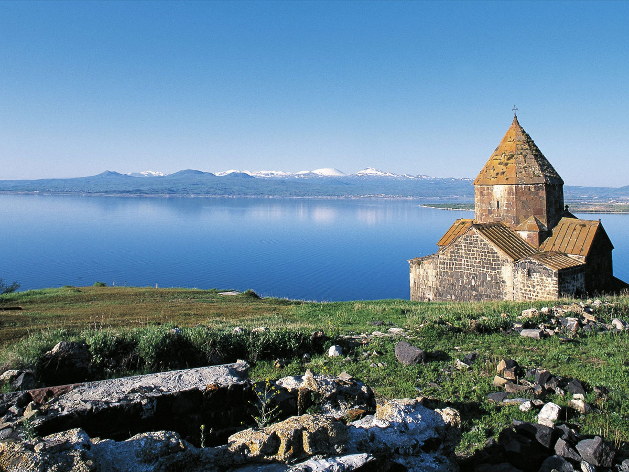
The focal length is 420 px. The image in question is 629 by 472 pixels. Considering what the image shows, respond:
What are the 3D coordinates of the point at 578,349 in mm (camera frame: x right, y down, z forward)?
(4576, 1968, 7352)

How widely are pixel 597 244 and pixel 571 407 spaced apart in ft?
40.4

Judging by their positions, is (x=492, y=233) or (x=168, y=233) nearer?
(x=492, y=233)

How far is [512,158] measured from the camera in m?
16.1

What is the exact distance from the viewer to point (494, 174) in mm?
16188

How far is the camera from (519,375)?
237 inches

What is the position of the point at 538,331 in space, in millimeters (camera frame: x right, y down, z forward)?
(4276, 1830, 8109)

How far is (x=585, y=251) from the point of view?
46.2 feet

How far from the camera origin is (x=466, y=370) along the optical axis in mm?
6430

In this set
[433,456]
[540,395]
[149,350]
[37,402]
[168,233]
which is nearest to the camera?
[433,456]

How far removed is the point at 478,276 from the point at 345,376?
441 inches

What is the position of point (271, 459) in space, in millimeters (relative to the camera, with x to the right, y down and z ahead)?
(-326, 1682, 3197)

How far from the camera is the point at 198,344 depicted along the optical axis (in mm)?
7164

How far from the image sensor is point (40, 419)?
3.73 metres

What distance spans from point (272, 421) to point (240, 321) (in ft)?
25.7

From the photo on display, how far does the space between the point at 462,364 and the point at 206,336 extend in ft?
13.9

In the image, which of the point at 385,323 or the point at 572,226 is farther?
the point at 572,226

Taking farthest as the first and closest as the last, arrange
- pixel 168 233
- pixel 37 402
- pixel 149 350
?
pixel 168 233 > pixel 149 350 > pixel 37 402

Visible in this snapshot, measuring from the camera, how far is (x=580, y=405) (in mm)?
4953

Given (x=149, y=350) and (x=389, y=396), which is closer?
(x=389, y=396)

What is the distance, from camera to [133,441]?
10.2 ft

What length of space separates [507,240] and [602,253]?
3.62m

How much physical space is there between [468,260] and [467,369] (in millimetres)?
9582
